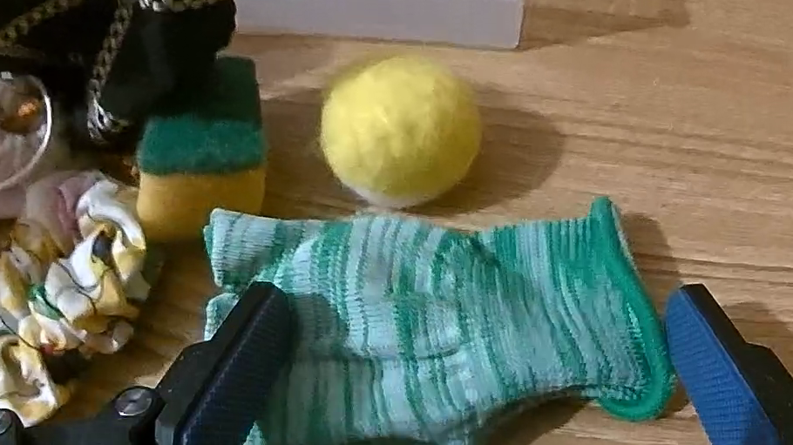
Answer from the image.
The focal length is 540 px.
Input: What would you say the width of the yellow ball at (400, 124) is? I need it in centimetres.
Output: Around 4.6 centimetres, I'd say.
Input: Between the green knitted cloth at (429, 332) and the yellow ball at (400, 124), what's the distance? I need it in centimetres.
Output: That's roughly 5.7 centimetres.
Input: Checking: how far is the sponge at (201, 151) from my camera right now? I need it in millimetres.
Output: 134 millimetres.
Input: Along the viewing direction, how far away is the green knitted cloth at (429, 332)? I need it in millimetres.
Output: Around 110 millimetres.
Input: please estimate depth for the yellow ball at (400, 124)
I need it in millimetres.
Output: That's 143 millimetres.
